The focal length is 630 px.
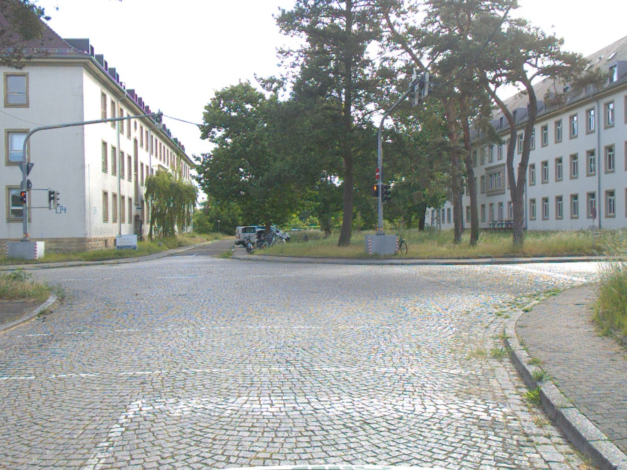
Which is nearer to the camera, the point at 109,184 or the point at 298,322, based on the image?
the point at 298,322

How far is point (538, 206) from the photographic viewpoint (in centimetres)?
6579

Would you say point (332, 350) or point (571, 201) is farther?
point (571, 201)

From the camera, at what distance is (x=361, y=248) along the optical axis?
1469 inches

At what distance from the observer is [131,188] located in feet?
180

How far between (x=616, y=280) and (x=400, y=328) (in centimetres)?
353

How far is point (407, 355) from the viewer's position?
769cm

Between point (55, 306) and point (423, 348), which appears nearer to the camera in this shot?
point (423, 348)

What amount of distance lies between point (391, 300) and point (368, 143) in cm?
2158

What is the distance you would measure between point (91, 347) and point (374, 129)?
2690cm

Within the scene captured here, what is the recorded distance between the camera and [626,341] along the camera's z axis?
7.73 metres

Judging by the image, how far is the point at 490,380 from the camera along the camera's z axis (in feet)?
21.7

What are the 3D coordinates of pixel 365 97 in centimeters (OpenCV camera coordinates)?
(318, -811, 3909)

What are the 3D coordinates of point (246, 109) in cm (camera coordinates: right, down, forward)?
(-535, -944, 5005)

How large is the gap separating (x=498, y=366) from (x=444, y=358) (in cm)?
62

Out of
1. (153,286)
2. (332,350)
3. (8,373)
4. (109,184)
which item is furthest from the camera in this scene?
(109,184)

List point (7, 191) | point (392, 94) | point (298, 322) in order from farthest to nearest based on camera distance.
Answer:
point (7, 191) > point (392, 94) > point (298, 322)

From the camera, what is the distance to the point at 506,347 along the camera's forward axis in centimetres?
797

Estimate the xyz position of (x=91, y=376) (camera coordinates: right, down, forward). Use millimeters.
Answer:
(-2365, 1432, 6722)

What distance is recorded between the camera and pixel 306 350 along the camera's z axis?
7930mm

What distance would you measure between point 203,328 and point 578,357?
17.5ft

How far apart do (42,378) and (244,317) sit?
440 centimetres

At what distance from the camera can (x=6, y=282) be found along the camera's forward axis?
558 inches
